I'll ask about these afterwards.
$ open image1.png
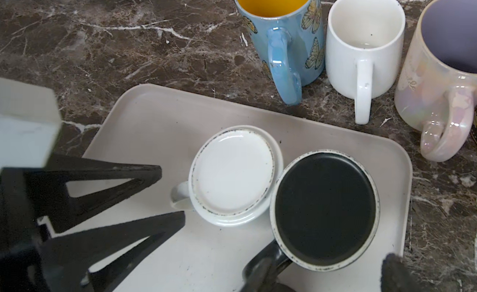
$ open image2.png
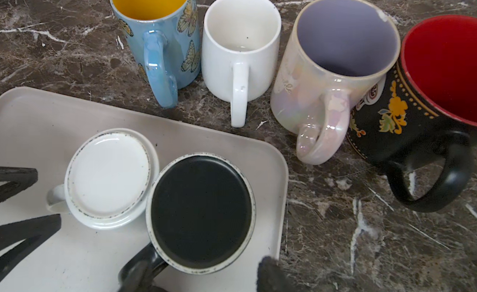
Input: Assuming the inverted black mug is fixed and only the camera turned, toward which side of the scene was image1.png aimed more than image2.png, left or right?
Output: left
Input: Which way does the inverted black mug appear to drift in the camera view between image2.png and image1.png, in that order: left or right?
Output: right
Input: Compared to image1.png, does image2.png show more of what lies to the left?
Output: no
